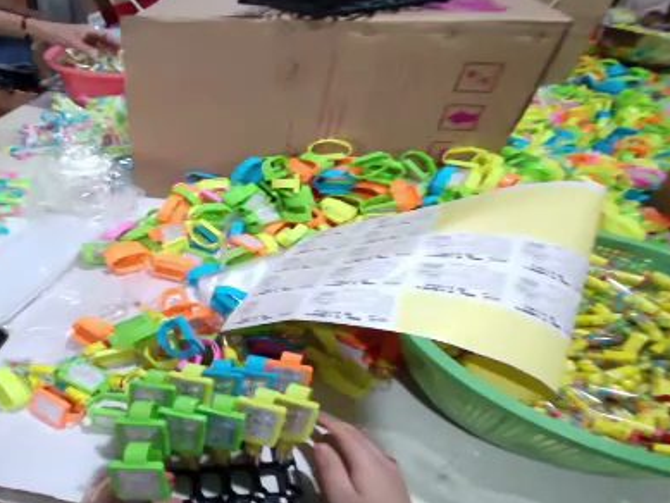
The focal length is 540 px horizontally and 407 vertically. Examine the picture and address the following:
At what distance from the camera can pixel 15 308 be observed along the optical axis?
0.539 meters

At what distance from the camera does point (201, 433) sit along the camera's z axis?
0.349 metres

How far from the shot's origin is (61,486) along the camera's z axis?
1.236 ft

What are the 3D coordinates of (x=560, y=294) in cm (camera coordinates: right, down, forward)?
(18.5, 5.3, 53.4)

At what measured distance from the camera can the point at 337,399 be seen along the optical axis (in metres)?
0.516

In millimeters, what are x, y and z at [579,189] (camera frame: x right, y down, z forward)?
(240, -80, 666)

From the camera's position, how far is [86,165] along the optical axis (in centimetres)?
73.1

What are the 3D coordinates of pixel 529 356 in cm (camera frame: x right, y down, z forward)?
(14.8, 11.4, 48.2)

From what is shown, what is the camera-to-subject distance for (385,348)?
56.4 centimetres

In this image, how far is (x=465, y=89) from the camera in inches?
30.09

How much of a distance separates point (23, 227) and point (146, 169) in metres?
0.217

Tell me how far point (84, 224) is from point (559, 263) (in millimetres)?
585

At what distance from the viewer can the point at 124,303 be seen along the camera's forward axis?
1.907 feet

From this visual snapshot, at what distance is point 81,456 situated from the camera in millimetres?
402
